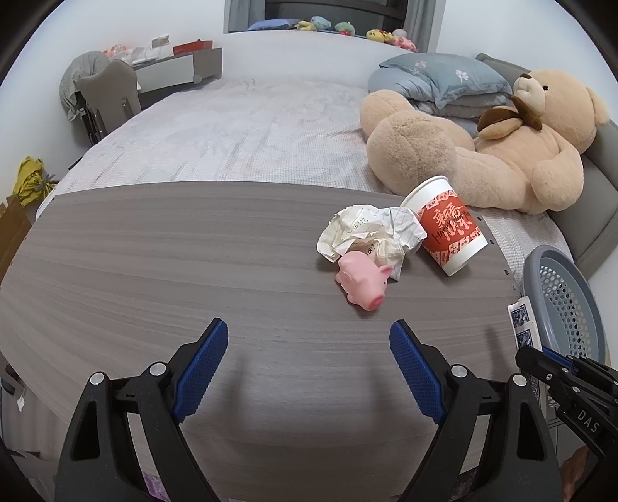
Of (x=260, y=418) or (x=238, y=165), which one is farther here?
(x=238, y=165)

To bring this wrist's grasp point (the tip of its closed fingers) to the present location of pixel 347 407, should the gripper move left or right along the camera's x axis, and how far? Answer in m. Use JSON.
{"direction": "right", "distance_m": 0.025}

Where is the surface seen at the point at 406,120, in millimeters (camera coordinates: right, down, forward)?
(159, -228, 318)

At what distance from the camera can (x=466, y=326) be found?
17.7cm

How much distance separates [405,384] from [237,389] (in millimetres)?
118

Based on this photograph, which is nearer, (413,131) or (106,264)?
(106,264)

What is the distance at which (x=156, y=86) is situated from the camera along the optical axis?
919mm

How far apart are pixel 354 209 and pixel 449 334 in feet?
0.456

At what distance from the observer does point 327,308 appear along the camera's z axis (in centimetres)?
18.1

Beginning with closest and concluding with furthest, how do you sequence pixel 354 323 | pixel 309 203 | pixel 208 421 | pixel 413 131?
pixel 208 421
pixel 354 323
pixel 309 203
pixel 413 131

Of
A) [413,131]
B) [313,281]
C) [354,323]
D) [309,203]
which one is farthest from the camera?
[413,131]

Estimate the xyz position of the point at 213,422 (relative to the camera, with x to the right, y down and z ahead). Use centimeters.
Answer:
(-6.2, 10.6, 11.8)

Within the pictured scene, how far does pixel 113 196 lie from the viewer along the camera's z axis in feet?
0.804

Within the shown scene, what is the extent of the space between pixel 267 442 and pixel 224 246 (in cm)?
16.7

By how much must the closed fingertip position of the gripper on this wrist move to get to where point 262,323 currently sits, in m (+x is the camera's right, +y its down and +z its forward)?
(-0.035, 0.013, 0.037)

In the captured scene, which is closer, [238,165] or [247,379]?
[247,379]

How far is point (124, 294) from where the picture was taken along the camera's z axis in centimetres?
16.4

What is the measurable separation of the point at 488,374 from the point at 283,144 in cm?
61.2

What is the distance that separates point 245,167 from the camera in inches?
18.57

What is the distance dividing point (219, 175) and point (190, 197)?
0.227m

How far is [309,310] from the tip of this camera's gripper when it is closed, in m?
0.048

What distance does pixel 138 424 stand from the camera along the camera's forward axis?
0.334ft

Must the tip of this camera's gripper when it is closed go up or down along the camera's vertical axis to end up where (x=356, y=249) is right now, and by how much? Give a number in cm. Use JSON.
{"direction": "up", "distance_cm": 4.2}

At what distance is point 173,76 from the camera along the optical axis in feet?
2.937

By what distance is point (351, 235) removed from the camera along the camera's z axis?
0.190 m

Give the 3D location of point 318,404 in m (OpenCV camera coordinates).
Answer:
(0.006, 0.095, 0.134)

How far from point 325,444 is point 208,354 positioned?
0.098 meters
